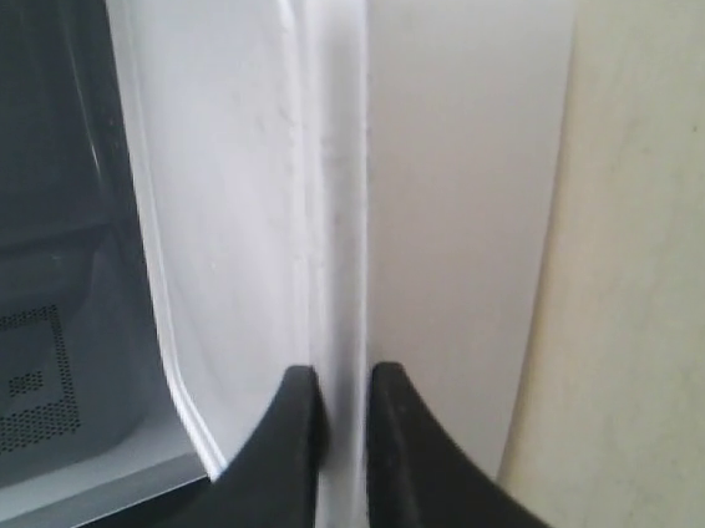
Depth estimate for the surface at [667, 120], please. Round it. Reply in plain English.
The surface at [667, 120] sits about 0.11 m away.

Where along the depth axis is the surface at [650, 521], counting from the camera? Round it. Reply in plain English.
I'd estimate 0.14 m.

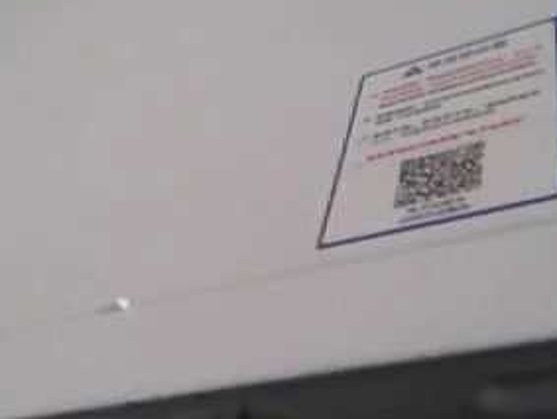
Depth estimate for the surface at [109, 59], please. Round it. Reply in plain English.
The surface at [109, 59] sits about 0.31 m away.

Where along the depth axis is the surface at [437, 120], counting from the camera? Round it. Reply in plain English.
I'd estimate 0.19 m.

